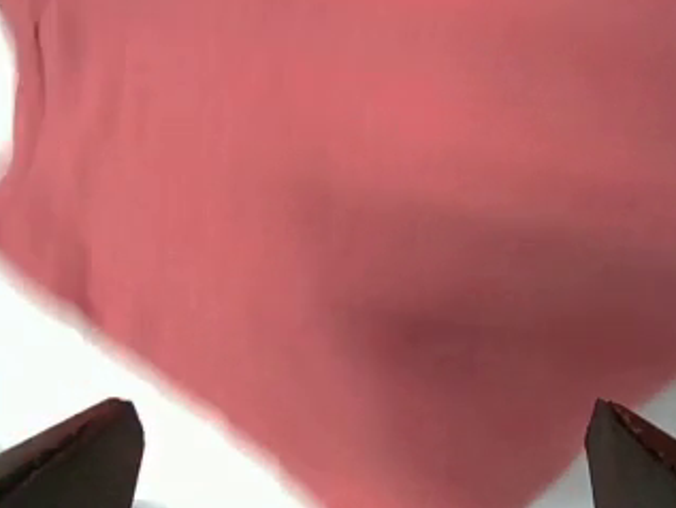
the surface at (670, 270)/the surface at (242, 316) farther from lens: the surface at (242, 316)
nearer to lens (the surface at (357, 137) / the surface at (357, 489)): the surface at (357, 137)
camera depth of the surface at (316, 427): 0.261 m
